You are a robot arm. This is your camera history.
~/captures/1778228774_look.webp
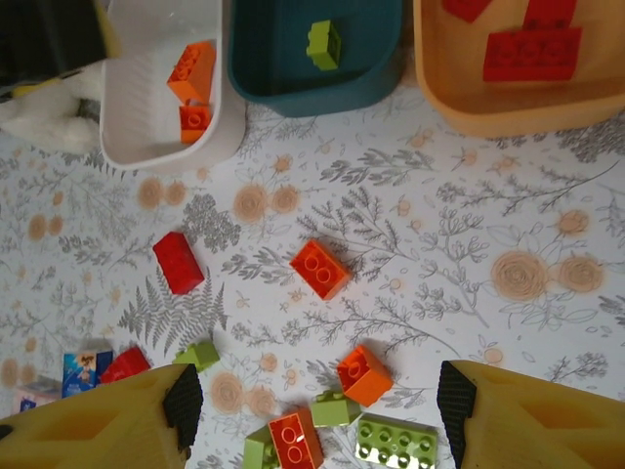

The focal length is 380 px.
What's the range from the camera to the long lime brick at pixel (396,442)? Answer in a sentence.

That's 304 mm.

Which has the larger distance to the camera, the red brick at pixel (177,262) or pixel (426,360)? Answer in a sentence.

The red brick at pixel (177,262) is farther.

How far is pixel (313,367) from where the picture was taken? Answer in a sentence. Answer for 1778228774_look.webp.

I'd say 350 mm.

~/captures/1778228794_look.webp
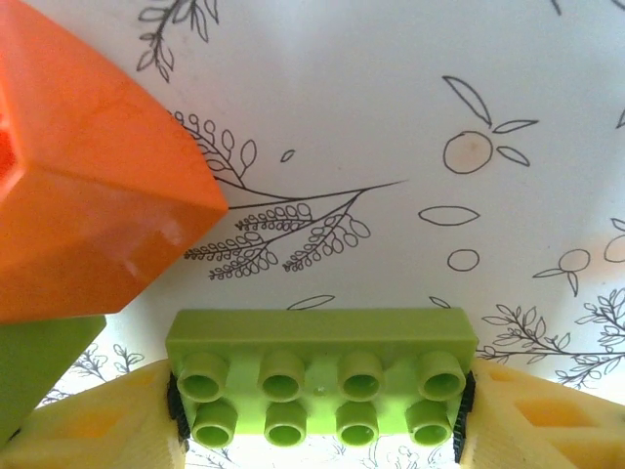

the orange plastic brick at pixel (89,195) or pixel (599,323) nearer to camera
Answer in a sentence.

I'd say the orange plastic brick at pixel (89,195).

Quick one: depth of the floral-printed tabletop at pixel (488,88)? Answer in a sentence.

The floral-printed tabletop at pixel (488,88) sits about 61 mm away.

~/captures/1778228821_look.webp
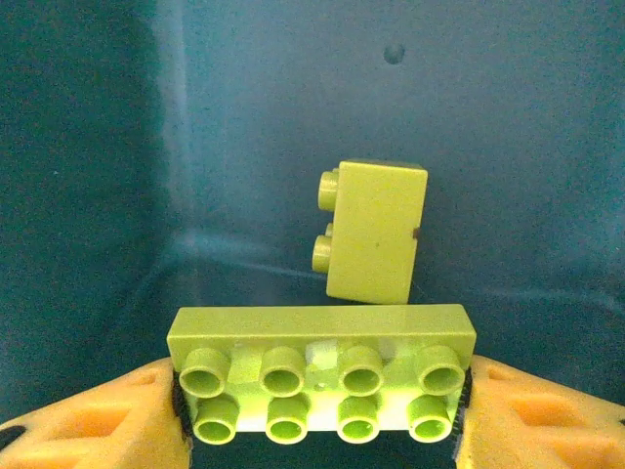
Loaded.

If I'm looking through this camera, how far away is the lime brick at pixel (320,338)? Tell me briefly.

About 78 mm.

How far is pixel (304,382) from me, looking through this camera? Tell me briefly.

Estimated at 83 mm.

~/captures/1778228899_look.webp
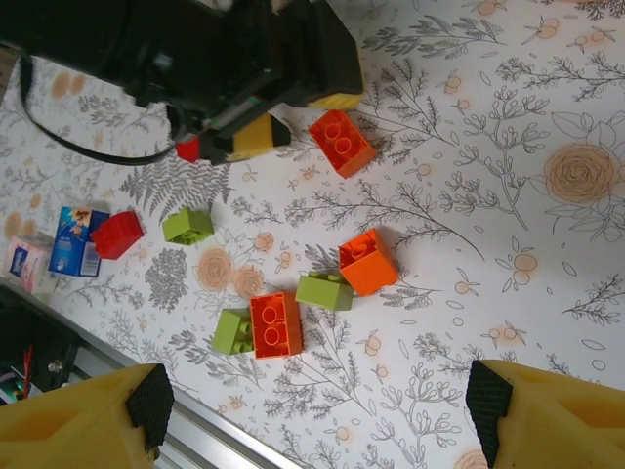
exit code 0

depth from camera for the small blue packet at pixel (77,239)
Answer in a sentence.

The small blue packet at pixel (77,239) sits about 403 mm away.

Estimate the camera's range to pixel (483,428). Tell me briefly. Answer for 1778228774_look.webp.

Roughly 72 mm.

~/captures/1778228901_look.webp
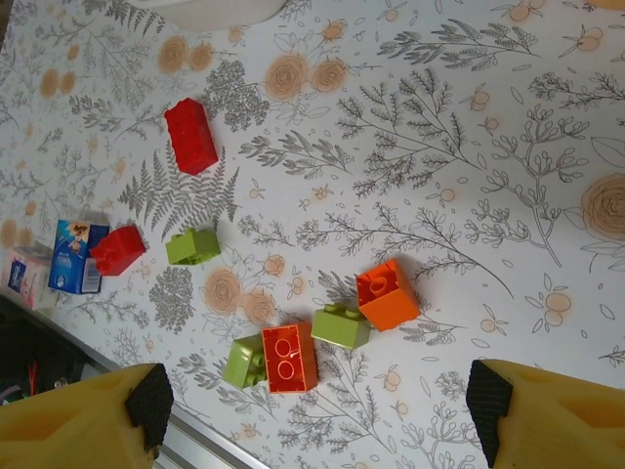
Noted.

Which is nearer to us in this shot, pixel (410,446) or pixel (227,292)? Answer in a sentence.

Pixel (410,446) is the nearer one.

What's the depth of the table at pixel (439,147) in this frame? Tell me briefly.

Looks like 266 mm.

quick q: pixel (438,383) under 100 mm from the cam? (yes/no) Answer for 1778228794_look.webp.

Yes.

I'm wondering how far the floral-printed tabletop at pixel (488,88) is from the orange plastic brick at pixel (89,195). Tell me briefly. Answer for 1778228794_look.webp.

Just about 60 mm.

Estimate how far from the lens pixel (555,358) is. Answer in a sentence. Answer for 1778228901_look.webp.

Pixel (555,358) sits about 225 mm away.

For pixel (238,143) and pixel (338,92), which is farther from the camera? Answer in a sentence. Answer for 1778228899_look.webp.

Pixel (238,143) is the farther one.

